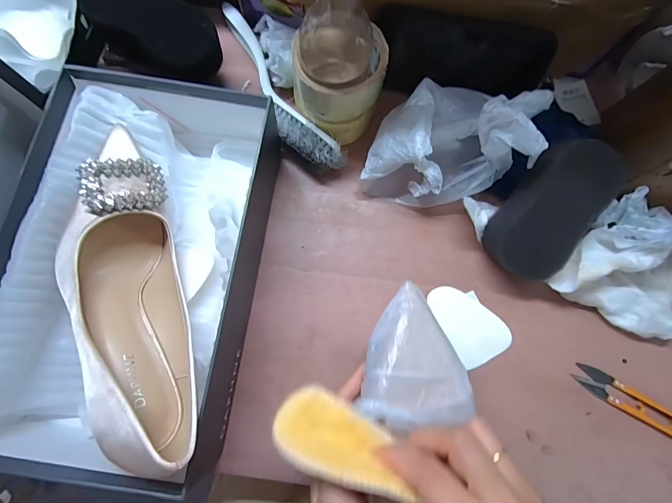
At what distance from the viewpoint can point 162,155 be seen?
30.3 cm

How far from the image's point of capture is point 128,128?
293mm

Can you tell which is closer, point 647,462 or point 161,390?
point 161,390

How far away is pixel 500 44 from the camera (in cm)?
43.9

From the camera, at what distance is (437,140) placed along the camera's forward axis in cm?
33.4

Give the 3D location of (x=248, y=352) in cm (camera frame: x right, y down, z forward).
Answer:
(-8.2, 9.3, 32.9)

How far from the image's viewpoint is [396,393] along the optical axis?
0.241m

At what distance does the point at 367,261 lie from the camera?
354mm

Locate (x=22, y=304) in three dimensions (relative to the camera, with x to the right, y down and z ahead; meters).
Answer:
(-0.242, 0.041, 0.268)

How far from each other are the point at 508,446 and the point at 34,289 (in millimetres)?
421

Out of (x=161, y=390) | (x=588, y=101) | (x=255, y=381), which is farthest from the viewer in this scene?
(x=588, y=101)

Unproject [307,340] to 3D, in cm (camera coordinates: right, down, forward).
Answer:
(-2.7, 8.4, 33.5)

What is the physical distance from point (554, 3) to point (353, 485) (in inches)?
16.23

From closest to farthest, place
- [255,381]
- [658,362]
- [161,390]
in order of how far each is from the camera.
[161,390] → [255,381] → [658,362]

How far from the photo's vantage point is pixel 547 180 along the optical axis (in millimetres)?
302

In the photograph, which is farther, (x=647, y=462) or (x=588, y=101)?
(x=588, y=101)

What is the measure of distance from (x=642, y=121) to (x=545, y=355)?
0.819 ft

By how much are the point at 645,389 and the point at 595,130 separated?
10.38 inches

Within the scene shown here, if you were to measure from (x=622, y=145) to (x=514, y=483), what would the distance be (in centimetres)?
35.6

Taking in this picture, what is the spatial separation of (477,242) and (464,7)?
0.227 m

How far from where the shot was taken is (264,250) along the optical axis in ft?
1.157

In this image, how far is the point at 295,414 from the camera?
0.711 ft

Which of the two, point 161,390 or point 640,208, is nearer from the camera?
point 161,390
